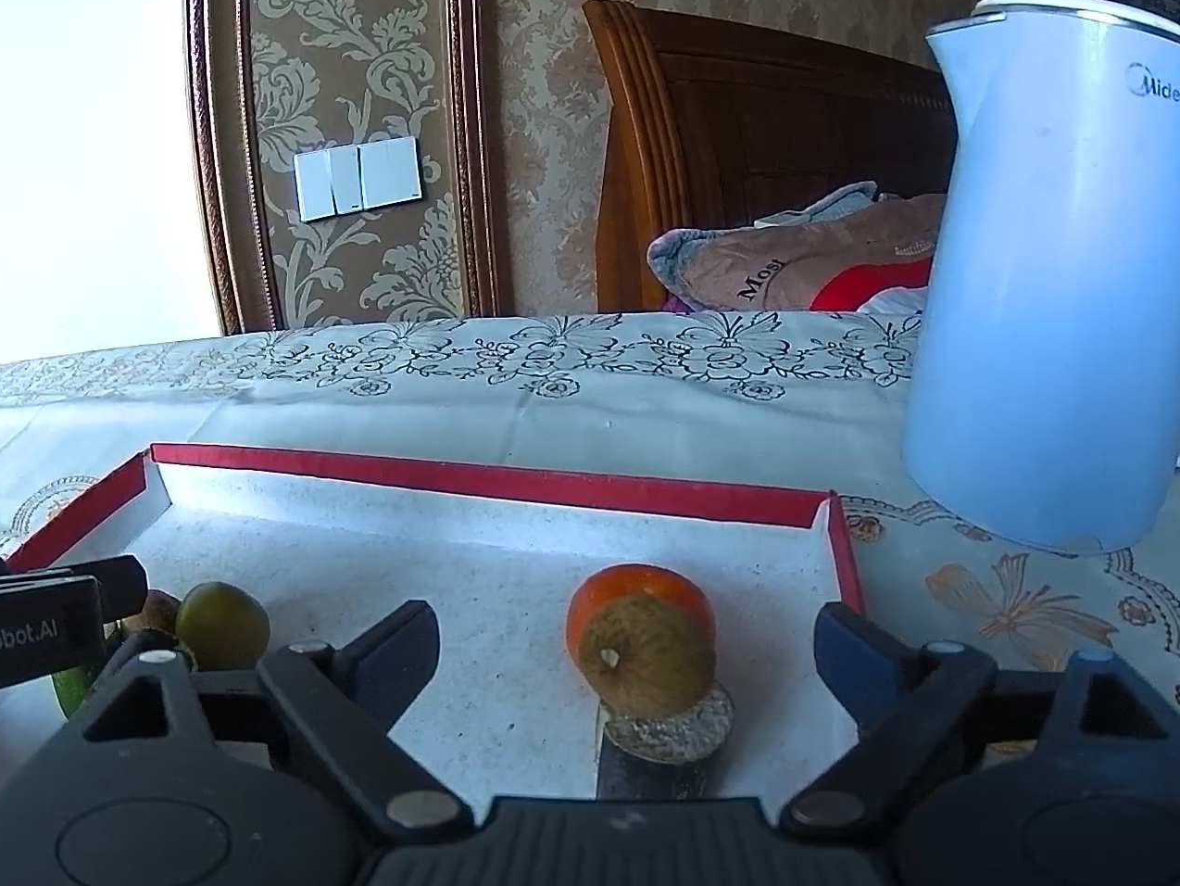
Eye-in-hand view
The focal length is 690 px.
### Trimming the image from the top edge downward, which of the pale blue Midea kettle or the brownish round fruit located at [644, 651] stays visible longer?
The brownish round fruit.

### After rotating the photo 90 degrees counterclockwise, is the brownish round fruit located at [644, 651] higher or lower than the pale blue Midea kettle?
Lower.

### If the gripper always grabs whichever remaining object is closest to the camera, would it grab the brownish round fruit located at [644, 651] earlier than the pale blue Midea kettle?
Yes.

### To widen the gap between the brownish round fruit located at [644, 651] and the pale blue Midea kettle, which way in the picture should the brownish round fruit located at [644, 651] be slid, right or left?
Left.

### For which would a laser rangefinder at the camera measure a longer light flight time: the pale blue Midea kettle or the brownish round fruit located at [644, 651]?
The pale blue Midea kettle.

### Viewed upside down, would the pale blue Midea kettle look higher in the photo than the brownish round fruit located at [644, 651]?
No.

